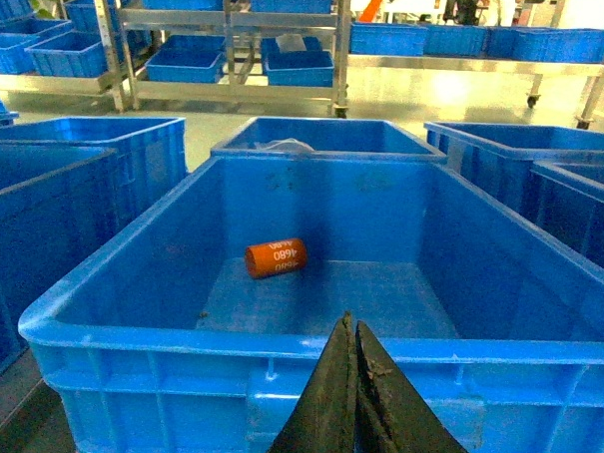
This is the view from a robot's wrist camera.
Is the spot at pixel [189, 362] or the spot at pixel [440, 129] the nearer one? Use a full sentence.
In the comparison between the spot at pixel [189, 362] and the spot at pixel [440, 129], the closer to the camera is the spot at pixel [189, 362].

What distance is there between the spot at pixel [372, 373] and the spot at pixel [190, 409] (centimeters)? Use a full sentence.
The distance from the spot at pixel [372, 373] to the spot at pixel [190, 409] is 14.5 cm.

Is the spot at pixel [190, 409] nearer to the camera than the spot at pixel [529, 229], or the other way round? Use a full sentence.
Looking at the spot at pixel [529, 229] and the spot at pixel [190, 409], the camera sits closer to the spot at pixel [190, 409].

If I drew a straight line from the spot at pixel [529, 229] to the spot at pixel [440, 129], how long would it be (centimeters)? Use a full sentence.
The actual distance between the spot at pixel [529, 229] and the spot at pixel [440, 129] is close to 64.1 cm.

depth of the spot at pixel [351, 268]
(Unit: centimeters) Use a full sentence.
Seen from the camera, the spot at pixel [351, 268] lies at a depth of 59.3 cm.

